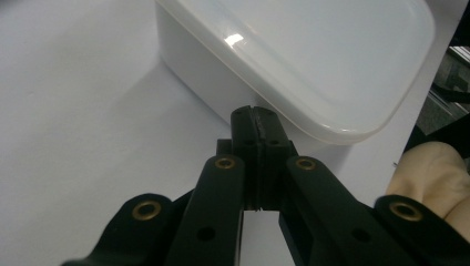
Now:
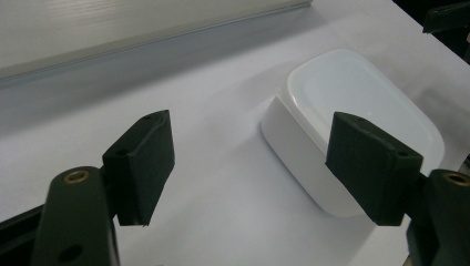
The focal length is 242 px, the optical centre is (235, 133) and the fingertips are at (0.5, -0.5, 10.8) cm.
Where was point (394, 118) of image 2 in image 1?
out of view
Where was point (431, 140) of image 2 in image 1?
[414, 15]
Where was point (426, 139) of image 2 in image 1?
[406, 14]
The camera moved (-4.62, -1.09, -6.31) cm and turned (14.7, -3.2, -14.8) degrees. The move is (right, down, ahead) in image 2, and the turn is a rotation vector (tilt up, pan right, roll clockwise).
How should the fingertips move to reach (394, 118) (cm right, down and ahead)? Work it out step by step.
Same point in image 1: out of view, so can't triangulate
Depth by eye ≈ 19.2 cm
Right of the camera ≈ 12.8 cm
Down from the camera ≈ -1.2 cm
Offset = (right, down, depth) − fingertips = (12.8, -1.2, 19.2) − (0.5, -0.5, 10.8) = (12.3, -0.7, 8.4) cm
Between the fingers? no
